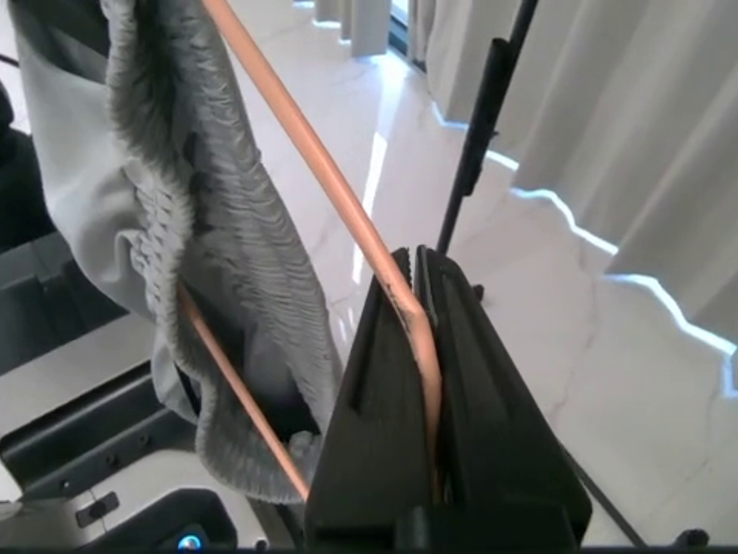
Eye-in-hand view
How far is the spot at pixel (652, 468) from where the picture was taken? 1107 millimeters
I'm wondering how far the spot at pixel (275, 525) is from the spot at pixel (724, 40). 1242 millimeters
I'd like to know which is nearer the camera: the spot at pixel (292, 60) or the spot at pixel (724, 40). the spot at pixel (724, 40)
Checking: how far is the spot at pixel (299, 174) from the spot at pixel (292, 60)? 695 millimeters
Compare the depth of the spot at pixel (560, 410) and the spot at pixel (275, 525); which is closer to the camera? the spot at pixel (275, 525)
